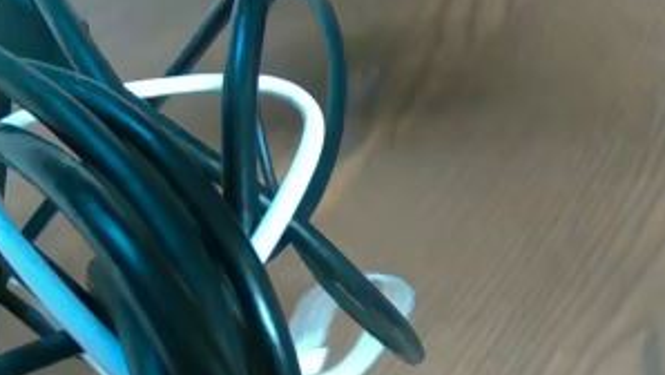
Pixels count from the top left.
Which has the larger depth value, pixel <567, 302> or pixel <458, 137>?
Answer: pixel <458, 137>
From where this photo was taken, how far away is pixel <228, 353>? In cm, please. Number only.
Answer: 7.3
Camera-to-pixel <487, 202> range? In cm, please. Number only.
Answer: 43.6
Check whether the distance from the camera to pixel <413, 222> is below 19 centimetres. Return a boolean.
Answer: false
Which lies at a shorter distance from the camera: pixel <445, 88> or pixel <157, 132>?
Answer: pixel <157, 132>
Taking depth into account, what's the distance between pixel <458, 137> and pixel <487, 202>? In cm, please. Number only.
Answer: 5.1
